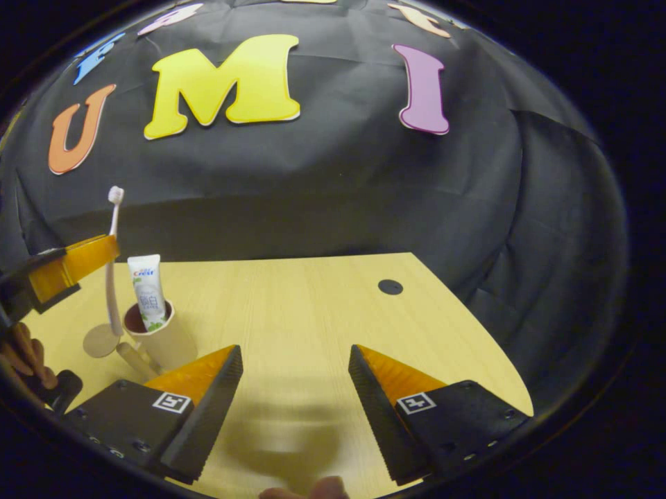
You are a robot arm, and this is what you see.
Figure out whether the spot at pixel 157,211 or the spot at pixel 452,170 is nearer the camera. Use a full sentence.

Weighing the spot at pixel 452,170 against the spot at pixel 157,211 for camera distance, the nearer is the spot at pixel 157,211.

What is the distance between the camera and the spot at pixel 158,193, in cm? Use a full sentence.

The spot at pixel 158,193 is at a depth of 38.0cm.

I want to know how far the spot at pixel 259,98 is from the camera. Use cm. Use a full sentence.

Along the camera's viewing axis, the spot at pixel 259,98 is 33.7cm out.

